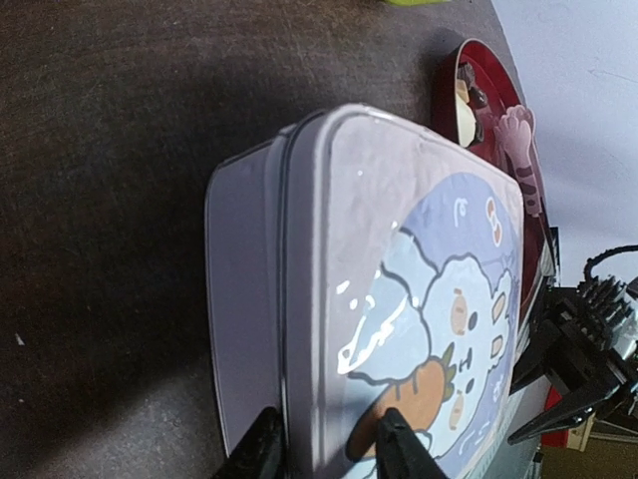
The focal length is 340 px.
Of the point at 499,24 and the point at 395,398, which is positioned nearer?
the point at 395,398

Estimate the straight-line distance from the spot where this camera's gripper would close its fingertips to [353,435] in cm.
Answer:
1.2

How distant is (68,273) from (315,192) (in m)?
0.088

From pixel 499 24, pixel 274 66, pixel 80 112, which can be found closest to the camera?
pixel 80 112

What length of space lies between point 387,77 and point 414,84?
0.120ft

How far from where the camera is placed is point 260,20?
14.1 cm

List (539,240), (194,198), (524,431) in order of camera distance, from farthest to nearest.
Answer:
(539,240), (524,431), (194,198)

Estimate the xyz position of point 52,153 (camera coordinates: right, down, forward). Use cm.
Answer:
(-9.3, -3.3, 8.4)

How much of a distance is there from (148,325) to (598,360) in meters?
0.278

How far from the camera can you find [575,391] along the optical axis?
17.7 cm

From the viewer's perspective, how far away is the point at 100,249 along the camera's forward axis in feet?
0.320

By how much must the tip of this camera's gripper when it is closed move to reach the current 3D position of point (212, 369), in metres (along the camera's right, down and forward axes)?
(-0.048, -0.004, 0.032)

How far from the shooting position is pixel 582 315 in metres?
0.176

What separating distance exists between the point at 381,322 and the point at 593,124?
703mm

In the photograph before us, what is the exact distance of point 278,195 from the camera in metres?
0.080

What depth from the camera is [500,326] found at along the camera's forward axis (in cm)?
15.6

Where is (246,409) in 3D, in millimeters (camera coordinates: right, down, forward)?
(-27, 53, 100)

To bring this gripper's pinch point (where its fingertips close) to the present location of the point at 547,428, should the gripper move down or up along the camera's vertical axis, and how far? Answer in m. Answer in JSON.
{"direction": "down", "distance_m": 0.081}

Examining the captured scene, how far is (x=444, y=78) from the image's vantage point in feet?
0.798

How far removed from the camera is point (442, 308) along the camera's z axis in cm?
11.1

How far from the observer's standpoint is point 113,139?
9.9cm

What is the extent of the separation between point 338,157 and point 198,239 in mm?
73

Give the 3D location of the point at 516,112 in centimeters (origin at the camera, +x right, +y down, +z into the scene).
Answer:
(23.0, -16.6, 34.1)

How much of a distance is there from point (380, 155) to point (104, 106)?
99 mm

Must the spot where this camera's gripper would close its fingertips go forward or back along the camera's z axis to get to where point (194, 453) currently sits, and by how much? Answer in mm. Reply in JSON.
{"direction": "forward", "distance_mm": 23}

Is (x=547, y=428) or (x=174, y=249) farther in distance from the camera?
(x=547, y=428)

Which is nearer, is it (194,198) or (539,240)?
(194,198)
